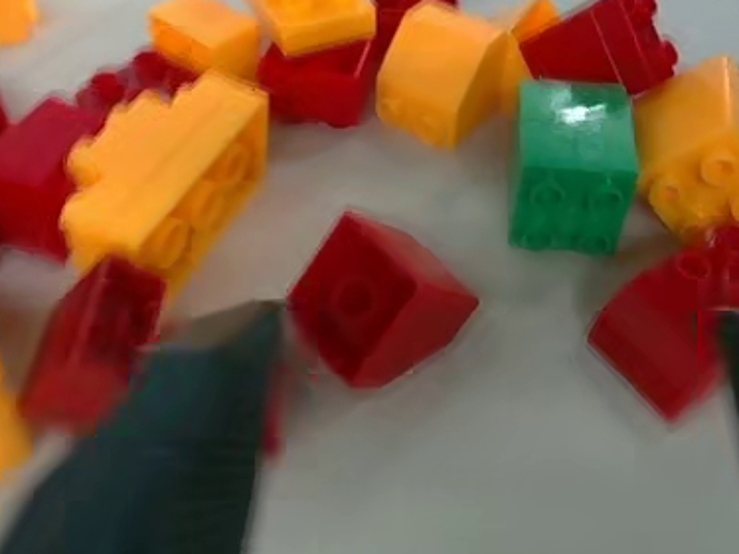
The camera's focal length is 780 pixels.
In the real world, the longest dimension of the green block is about 46 mm.
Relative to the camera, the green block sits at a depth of 193 mm.
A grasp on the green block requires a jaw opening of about 30 mm.
